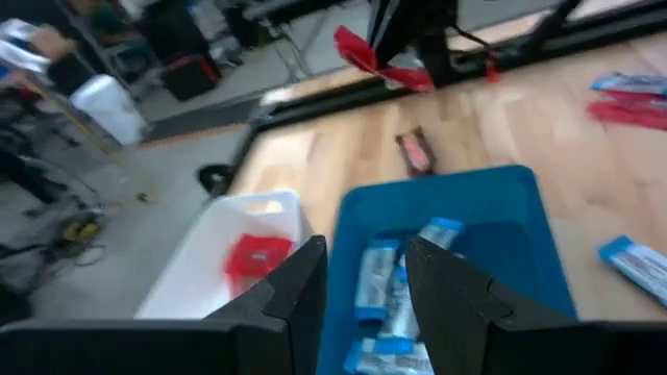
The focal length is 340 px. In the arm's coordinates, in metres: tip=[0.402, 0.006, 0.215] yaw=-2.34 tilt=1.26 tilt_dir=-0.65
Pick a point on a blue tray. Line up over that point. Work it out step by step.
Blue tray: at (487, 198)
Where the gripper would land: below the picture
Offset right in the picture ≈ 0.084 m
Offset up in the picture ≈ 0.183 m
Picture right, in the arm's axes = (cos(yaw), sin(yaw)) = (cos(-2.34), sin(-2.34)) = (-0.696, -0.718)
Picture up, in the arm's axes = (-sin(yaw), cos(yaw)) = (0.718, -0.696)
Move = offset right · picture right + offset up · picture up = 0.084 · (-0.696, -0.718) + 0.183 · (0.718, -0.696) = (0.073, -0.188) m
Target = tip + move = (0.402, 0.006) + (0.073, -0.188) = (0.475, -0.182) m
Length of the move = √(0.073² + (-0.188)²) = 0.202 m
Lined up already (within 0.02 m)? 0.202 ≥ 0.02, so no
